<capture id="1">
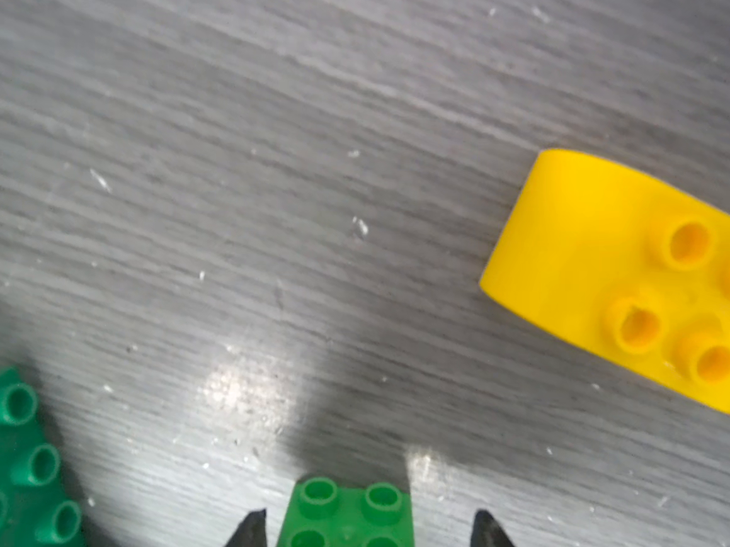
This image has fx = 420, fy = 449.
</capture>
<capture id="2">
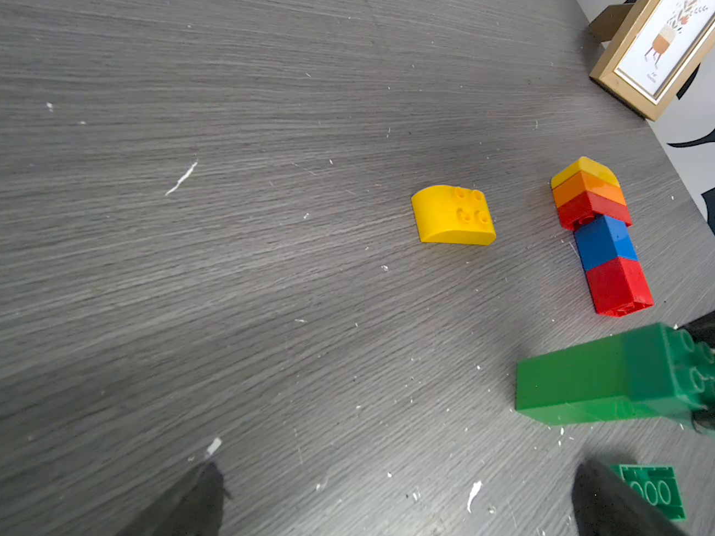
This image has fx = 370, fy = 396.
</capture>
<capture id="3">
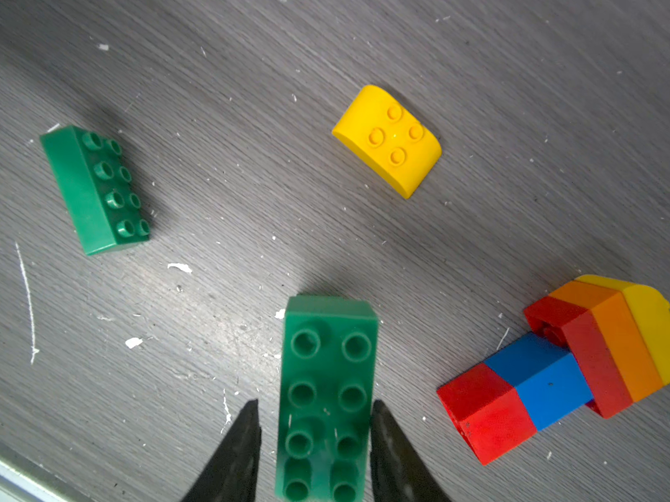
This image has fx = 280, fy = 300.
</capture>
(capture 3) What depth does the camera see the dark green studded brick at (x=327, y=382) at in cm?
8.7
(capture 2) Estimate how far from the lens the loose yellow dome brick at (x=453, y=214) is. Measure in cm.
23.3
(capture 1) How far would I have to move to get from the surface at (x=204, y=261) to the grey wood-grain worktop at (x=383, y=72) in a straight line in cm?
5.7
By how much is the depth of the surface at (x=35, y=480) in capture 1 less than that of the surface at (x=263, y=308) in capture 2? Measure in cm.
7.6
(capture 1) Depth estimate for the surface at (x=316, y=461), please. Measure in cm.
11.0
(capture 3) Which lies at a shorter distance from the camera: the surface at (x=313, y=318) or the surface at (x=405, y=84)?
surface at (x=313, y=318)
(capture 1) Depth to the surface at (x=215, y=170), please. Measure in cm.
9.8
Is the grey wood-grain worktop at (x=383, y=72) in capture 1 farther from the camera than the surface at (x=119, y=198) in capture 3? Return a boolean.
false
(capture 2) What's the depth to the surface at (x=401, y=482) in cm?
17.4
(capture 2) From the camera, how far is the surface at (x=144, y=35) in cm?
20.9
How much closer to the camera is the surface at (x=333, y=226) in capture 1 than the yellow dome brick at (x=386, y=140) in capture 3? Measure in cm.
6.4
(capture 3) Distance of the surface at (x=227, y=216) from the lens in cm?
18.1
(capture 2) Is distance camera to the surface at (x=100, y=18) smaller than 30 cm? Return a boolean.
true
